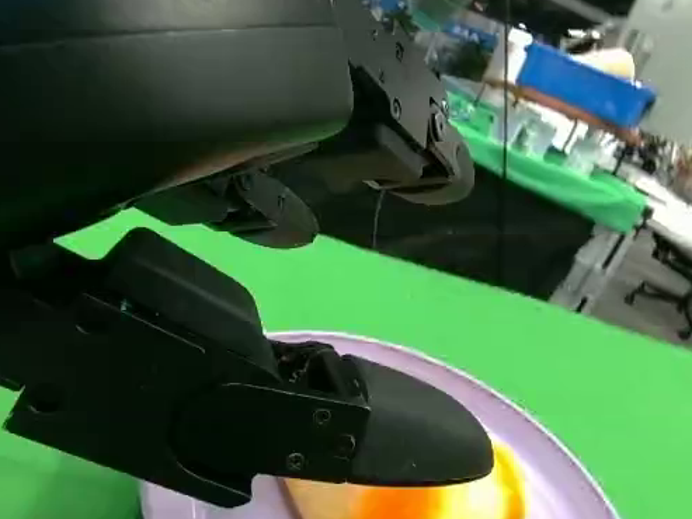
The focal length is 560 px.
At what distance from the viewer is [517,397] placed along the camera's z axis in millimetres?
351

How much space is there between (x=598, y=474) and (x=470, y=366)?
0.335ft

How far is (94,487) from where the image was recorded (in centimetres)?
19.3

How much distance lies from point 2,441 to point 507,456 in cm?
19.2

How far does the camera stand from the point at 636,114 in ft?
3.231

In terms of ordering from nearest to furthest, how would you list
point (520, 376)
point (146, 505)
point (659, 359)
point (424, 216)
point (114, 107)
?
1. point (114, 107)
2. point (146, 505)
3. point (520, 376)
4. point (659, 359)
5. point (424, 216)

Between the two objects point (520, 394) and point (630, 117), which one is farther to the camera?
point (630, 117)

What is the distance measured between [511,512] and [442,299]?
0.269m

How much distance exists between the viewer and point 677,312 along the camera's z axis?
10.913 feet

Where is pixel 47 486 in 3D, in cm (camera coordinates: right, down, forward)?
(-10.2, 7.8, 18.8)

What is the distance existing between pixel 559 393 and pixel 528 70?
83.4 cm

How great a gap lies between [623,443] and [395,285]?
0.203 meters

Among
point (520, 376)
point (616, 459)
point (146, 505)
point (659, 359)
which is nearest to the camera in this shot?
point (146, 505)

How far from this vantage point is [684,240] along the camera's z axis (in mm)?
1084

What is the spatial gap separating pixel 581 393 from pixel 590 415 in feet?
0.096

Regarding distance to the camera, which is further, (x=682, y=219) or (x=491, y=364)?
(x=682, y=219)

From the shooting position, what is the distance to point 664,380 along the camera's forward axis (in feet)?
1.528

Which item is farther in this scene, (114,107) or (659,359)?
(659,359)

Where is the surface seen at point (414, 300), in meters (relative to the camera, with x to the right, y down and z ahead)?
(0.055, 0.033, 0.441)

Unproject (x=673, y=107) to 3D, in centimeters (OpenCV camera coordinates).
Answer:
(74.2, -34.8, 123.3)

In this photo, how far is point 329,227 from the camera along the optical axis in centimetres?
97.8

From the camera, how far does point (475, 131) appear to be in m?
0.936

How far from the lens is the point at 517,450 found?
0.265 meters
